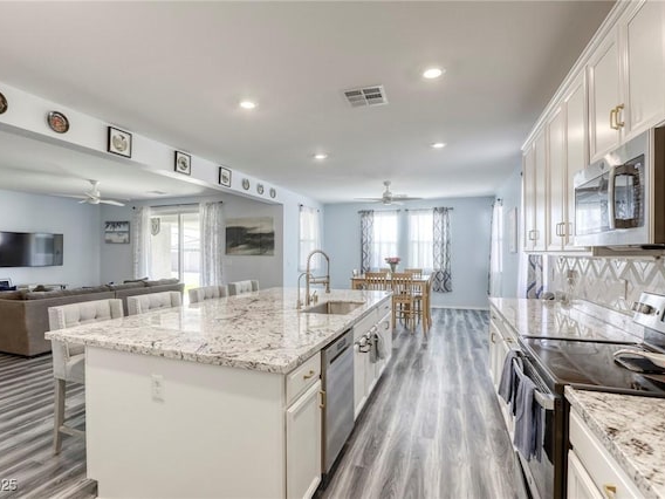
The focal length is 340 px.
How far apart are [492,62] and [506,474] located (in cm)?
257

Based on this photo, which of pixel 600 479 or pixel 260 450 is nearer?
pixel 600 479

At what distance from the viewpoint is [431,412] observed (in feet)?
9.47

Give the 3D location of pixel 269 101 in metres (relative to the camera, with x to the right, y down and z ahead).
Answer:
(-0.51, -1.20, 2.78)

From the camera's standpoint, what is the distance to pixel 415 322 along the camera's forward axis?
19.5 feet

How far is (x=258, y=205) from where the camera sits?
691cm

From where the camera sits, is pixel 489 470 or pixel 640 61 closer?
pixel 640 61

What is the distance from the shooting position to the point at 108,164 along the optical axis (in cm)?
474

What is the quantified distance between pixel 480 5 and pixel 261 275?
587 cm

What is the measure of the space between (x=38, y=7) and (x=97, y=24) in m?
0.25

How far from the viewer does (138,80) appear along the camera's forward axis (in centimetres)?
242

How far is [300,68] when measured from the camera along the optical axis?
229 centimetres

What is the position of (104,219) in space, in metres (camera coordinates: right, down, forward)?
(-5.69, -0.74, 8.44)

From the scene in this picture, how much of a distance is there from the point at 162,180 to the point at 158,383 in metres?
5.00

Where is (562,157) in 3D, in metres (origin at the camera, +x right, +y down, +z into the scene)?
(1.49, -0.59, 2.25)

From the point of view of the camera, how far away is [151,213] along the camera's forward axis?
8027 millimetres

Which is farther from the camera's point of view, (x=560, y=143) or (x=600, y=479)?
(x=560, y=143)

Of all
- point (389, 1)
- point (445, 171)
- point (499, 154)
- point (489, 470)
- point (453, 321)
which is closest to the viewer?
point (389, 1)

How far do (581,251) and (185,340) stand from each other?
7.40ft

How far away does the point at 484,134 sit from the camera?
142 inches

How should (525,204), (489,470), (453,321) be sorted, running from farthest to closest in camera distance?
(453,321)
(525,204)
(489,470)

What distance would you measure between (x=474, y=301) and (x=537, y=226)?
551 cm

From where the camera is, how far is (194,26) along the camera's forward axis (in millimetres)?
1841
